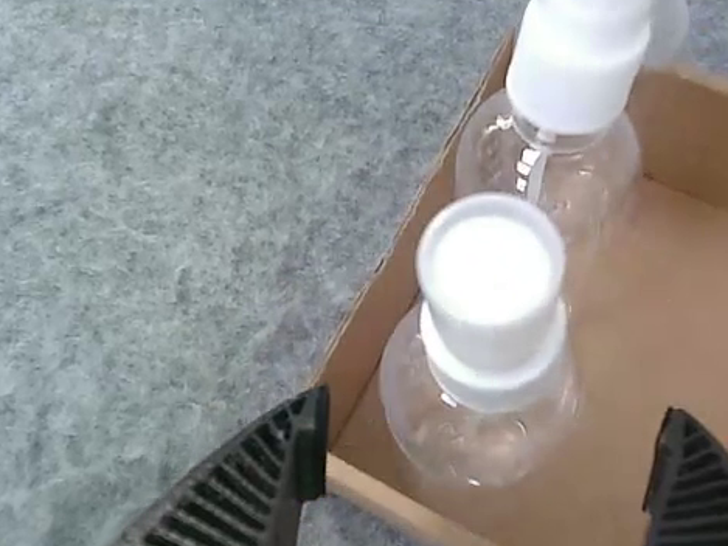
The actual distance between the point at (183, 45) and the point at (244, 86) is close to 3.8 cm.
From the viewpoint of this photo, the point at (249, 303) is 26.0 cm away.
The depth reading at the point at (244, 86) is 30.6 cm.
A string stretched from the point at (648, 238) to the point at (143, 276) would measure 19.3 cm.
